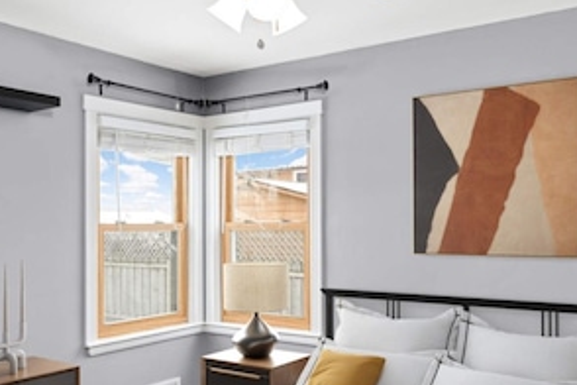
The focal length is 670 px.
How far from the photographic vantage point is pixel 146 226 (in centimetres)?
480

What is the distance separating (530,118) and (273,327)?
7.57 feet

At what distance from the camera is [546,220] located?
12.0 ft

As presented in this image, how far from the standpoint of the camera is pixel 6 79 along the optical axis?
155 inches

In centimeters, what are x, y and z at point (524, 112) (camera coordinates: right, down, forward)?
(133, -44, 375)

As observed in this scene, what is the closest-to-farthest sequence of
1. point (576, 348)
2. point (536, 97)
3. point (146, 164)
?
point (576, 348) < point (536, 97) < point (146, 164)

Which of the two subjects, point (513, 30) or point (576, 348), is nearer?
point (576, 348)

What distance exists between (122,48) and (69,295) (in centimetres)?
164

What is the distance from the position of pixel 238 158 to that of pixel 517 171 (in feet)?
7.14

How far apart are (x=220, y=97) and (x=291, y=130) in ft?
2.49

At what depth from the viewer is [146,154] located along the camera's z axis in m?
4.74

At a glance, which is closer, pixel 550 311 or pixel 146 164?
pixel 550 311

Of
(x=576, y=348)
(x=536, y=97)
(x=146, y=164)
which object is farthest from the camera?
(x=146, y=164)

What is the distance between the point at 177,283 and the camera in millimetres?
5064

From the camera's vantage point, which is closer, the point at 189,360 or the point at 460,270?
the point at 460,270

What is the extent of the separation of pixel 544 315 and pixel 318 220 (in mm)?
1605

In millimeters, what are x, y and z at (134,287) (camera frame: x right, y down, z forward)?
(-1097, 685, 4752)

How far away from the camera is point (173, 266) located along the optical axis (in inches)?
199

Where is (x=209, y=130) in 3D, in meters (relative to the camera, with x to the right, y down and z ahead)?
(-0.61, -0.47, 5.18)

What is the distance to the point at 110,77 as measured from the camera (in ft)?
14.9

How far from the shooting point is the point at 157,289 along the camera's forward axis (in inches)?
194

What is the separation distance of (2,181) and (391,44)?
251 centimetres

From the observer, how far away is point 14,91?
3.60m
